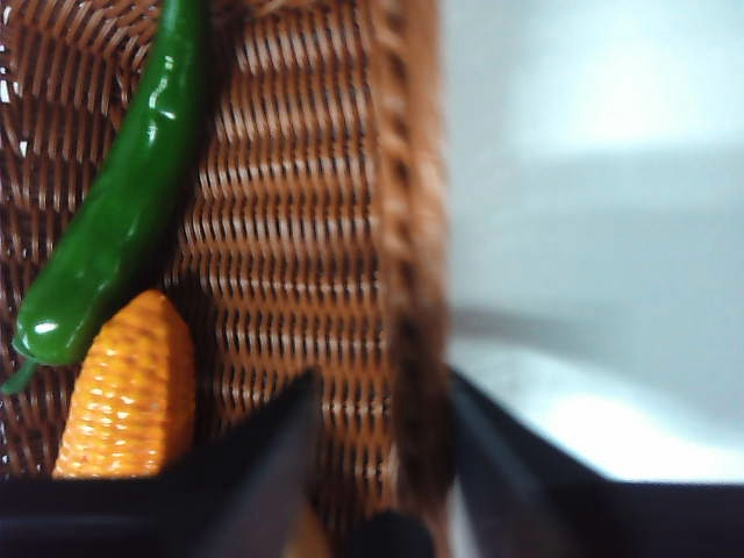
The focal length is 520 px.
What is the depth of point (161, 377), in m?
0.19
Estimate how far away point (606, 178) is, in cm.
15.7
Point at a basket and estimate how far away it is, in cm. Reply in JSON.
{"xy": [303, 260], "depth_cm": 19.1}
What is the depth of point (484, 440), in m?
0.09
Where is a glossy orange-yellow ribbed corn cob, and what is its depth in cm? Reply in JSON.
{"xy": [130, 423], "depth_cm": 18.3}
